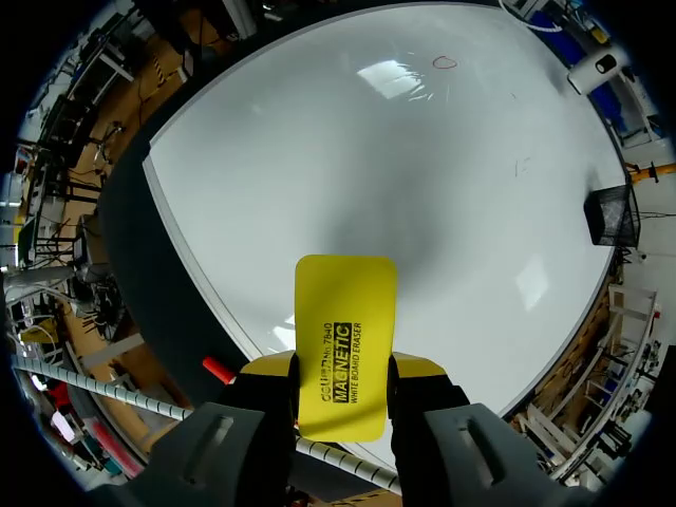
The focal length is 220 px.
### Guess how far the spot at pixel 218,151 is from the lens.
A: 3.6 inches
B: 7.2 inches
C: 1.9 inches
B

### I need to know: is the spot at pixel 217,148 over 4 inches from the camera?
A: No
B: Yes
B

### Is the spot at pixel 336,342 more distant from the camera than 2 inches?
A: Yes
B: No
A

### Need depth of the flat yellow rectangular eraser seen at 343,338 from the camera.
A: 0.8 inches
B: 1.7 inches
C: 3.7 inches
C

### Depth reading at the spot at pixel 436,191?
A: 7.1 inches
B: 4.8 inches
A

